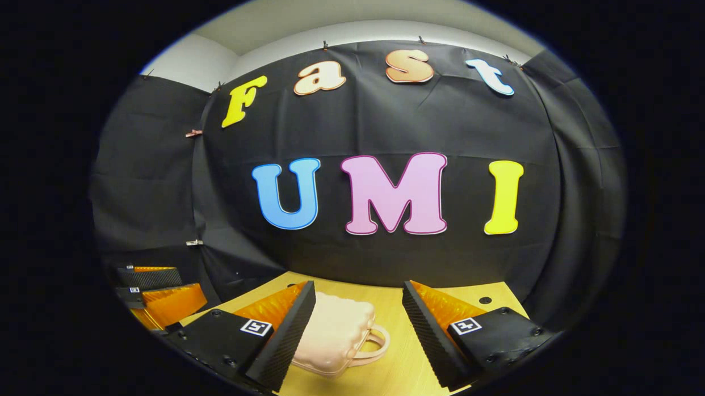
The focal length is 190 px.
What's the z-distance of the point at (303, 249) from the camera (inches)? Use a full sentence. Along the camera's viewing axis, the point at (303, 249) is 28.7 inches out.
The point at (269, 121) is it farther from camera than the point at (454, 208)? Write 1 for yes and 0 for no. 1
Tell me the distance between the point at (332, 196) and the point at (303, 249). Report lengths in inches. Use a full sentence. The direct distance between the point at (332, 196) and the point at (303, 249) works out to 12.1 inches.
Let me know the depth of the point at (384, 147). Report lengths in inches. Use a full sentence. The distance between the lens and the point at (384, 147) is 23.0 inches.
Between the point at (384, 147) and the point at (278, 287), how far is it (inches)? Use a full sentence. In the real scene, the point at (278, 287) and the point at (384, 147) are separated by 32.7 inches, point to point.
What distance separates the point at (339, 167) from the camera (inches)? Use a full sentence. Looking through the camera, the point at (339, 167) is about 24.7 inches away.
